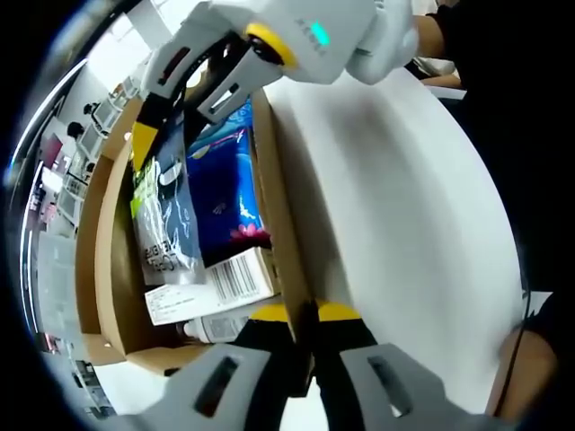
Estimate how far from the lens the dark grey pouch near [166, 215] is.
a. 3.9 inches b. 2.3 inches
a. 3.9 inches
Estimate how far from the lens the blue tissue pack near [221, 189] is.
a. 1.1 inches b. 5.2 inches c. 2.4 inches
b. 5.2 inches
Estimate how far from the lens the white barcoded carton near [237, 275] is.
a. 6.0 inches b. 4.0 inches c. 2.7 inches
b. 4.0 inches
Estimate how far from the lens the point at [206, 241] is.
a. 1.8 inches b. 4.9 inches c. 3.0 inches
b. 4.9 inches
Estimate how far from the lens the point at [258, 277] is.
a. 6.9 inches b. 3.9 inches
b. 3.9 inches
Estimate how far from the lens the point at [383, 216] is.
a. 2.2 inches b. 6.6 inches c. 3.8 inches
b. 6.6 inches
